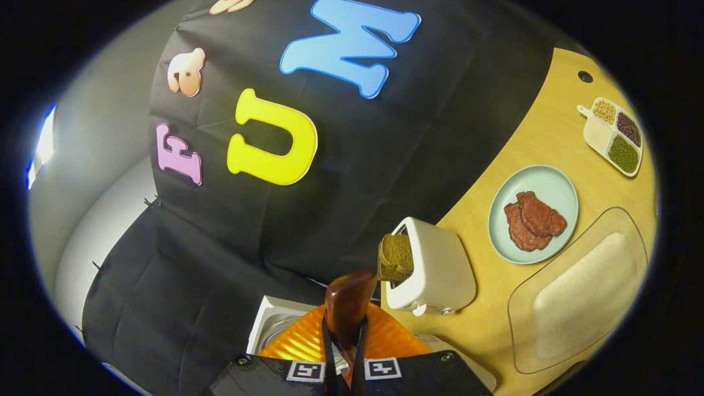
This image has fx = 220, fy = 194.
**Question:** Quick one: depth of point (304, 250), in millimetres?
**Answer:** 789

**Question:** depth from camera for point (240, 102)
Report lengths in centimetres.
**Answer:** 50.9

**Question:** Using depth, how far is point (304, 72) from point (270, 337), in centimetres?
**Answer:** 66.8

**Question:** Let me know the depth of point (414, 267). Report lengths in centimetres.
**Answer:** 34.8

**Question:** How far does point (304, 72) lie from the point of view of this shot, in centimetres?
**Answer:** 44.7

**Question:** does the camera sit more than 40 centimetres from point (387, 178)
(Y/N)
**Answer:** Y

